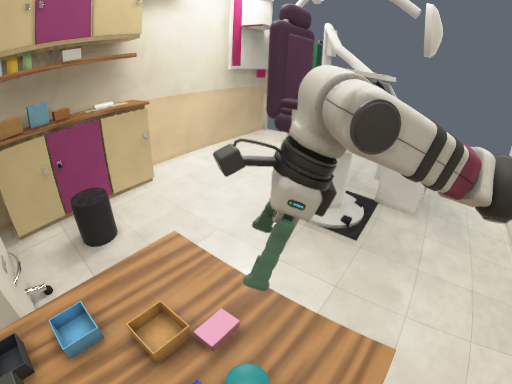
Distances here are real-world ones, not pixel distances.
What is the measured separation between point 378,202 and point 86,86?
3.231m

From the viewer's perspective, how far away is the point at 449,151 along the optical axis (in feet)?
0.637

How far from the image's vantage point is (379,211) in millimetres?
2390

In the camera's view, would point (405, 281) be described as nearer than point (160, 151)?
Yes

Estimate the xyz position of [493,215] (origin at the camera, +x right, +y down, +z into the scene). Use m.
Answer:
(0.286, 0.028, 0.226)

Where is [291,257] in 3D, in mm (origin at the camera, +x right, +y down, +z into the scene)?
(250, 461, 1808)

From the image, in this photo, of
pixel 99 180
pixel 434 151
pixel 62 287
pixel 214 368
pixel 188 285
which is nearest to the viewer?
pixel 434 151

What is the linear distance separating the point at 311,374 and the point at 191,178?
2.680 metres

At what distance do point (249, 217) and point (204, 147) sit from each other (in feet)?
6.445

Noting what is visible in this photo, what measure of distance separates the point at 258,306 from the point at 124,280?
327 millimetres

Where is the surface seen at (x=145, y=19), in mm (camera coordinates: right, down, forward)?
(-1249, -1949, 2360)

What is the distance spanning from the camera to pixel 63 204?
1.994 m

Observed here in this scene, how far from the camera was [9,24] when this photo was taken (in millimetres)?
1076

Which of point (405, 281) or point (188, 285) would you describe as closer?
point (188, 285)

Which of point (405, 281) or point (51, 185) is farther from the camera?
point (51, 185)

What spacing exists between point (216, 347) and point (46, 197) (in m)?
2.258

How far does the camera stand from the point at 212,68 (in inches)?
135.40

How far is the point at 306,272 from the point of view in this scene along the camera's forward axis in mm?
1675

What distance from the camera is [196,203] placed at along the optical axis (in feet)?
7.926

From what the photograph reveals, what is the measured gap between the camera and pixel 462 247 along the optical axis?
1848 mm

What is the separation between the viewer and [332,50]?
2.567 meters

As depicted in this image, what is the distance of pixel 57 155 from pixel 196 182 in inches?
57.95

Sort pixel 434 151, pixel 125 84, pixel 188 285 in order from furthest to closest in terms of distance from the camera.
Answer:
pixel 125 84 → pixel 188 285 → pixel 434 151
